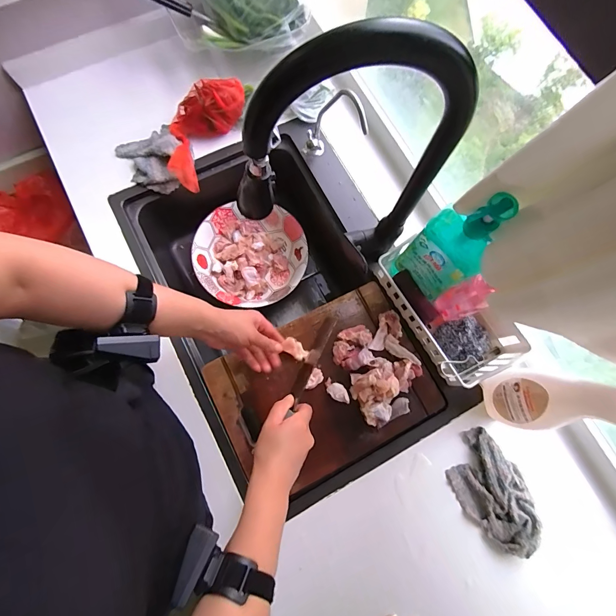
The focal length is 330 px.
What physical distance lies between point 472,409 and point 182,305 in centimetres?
52.3

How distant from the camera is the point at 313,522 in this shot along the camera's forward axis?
0.544m

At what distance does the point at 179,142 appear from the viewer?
2.138ft

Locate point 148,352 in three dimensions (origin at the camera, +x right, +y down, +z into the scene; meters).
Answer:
(-0.197, 0.055, 0.403)

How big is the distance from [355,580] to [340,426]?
23.5cm

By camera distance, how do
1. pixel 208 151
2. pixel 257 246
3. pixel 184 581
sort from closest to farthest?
pixel 184 581
pixel 208 151
pixel 257 246

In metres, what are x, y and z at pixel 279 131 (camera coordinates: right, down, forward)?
(-0.062, -0.378, 0.703)

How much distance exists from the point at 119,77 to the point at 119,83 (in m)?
0.012

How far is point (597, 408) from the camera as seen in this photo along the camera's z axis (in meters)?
0.397

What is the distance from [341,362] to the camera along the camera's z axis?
0.593 meters

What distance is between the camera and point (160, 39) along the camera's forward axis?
725 mm

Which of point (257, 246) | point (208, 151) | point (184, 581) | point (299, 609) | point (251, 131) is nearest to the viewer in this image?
point (251, 131)

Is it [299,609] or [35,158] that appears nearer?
[299,609]

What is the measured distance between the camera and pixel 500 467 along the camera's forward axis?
552mm

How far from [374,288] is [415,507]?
380mm

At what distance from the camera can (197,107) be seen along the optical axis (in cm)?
62.3

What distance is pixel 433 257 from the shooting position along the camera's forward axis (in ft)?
1.611

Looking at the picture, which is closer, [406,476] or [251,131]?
[251,131]

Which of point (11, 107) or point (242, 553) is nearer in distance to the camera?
point (242, 553)

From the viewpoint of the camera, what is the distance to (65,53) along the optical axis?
655 mm

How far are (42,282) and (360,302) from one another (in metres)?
0.474

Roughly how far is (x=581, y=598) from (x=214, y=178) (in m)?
1.055

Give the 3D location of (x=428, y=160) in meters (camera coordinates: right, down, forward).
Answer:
(0.139, -0.170, 0.382)
